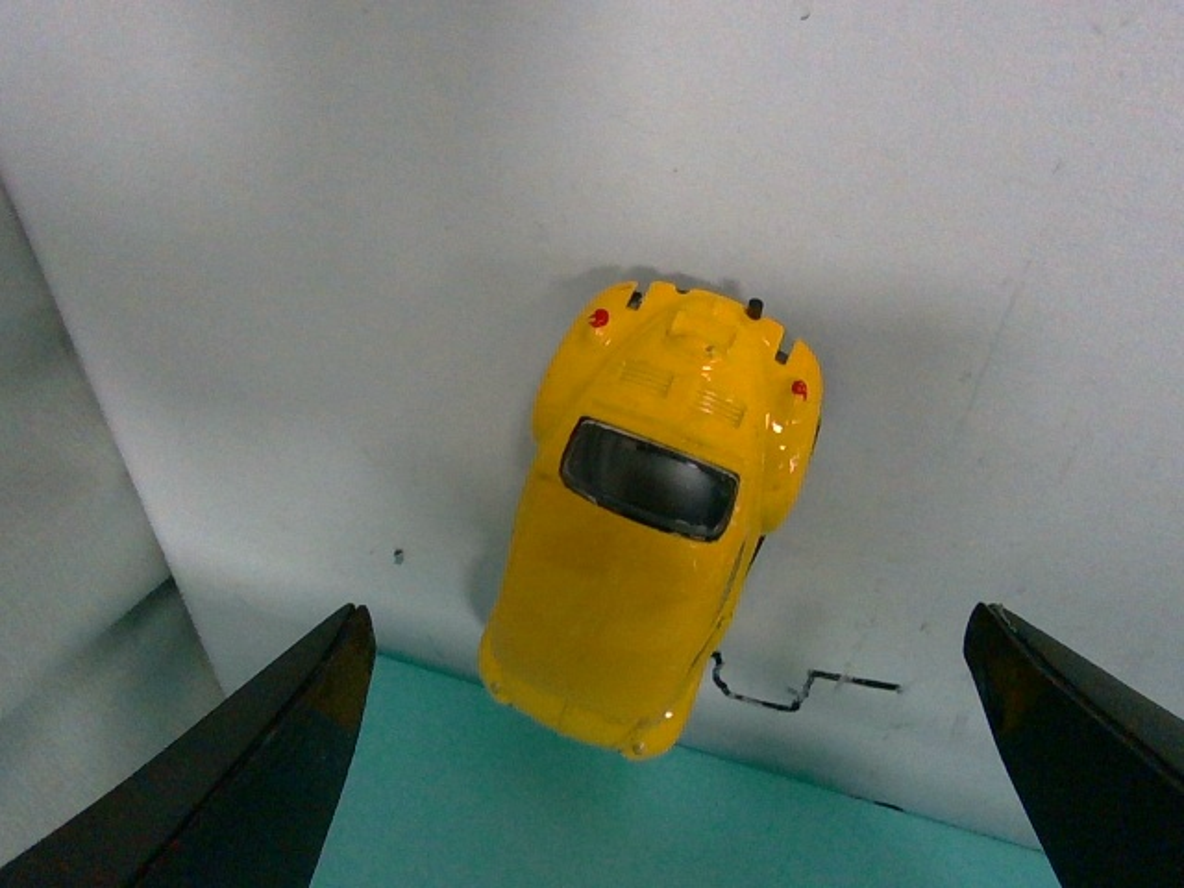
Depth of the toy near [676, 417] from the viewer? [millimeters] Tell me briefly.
The depth of the toy near [676, 417] is 107mm.

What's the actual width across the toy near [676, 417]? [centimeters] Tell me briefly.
The span of the toy near [676, 417] from edge to edge is 3.7cm.

